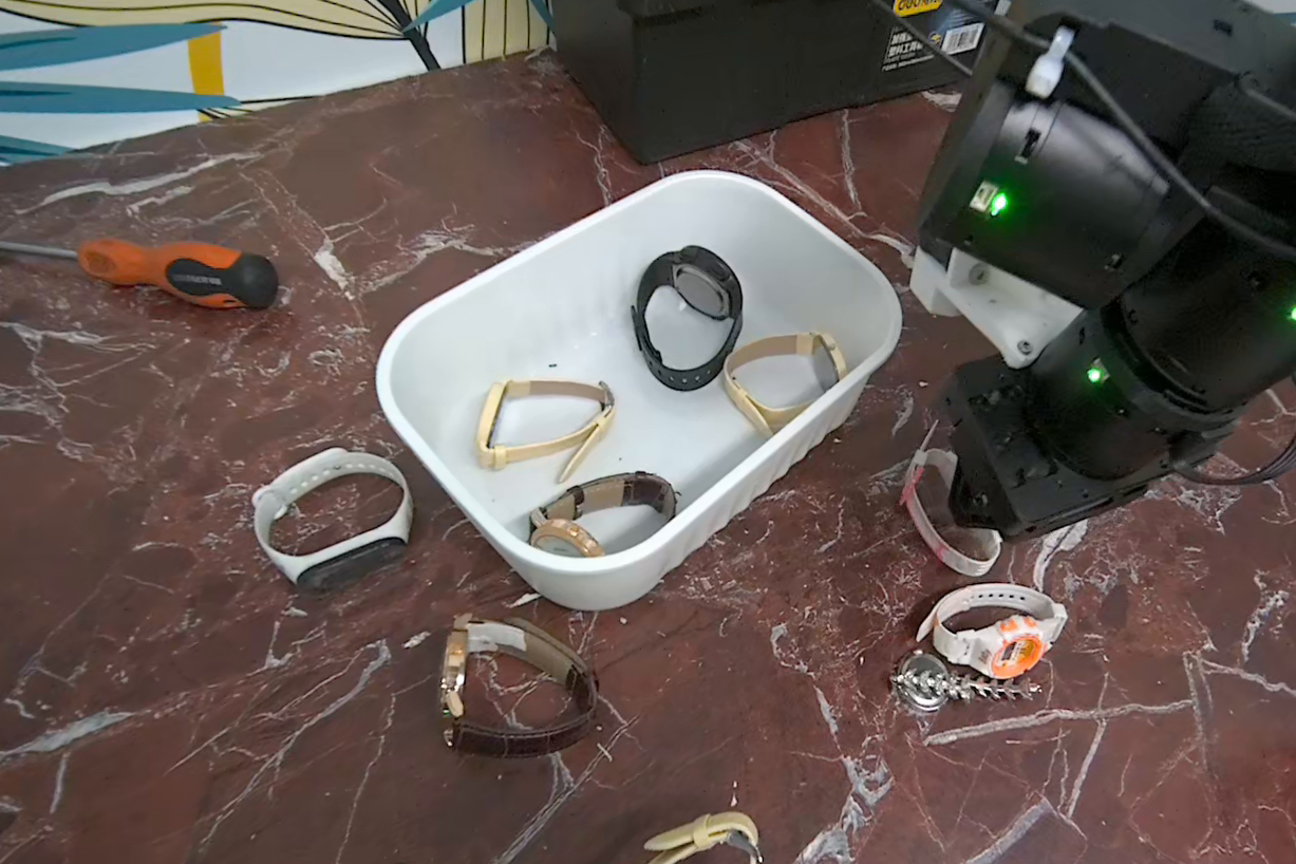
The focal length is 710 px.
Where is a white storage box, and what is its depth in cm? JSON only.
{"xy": [534, 318], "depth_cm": 38.7}
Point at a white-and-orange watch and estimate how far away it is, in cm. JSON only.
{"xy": [999, 649], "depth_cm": 33.3}
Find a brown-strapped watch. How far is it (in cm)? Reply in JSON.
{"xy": [513, 635], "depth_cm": 31.2}
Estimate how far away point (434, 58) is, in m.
0.561
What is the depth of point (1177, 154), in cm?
17.8
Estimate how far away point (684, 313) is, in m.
0.438
